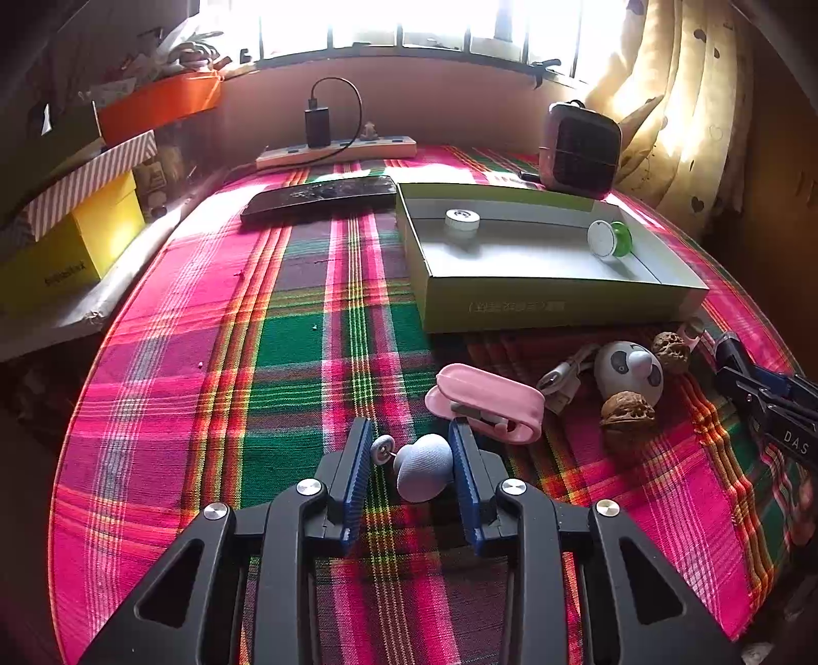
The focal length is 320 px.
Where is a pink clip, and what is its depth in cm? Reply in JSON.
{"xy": [486, 402], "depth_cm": 11.5}
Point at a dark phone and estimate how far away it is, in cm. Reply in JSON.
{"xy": [322, 197], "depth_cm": 27.4}
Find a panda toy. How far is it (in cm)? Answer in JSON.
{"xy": [629, 371], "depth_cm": 13.1}
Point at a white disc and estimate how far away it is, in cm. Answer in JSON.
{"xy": [382, 450], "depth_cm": 11.5}
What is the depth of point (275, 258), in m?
0.223
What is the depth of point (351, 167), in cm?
39.9
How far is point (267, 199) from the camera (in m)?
0.287
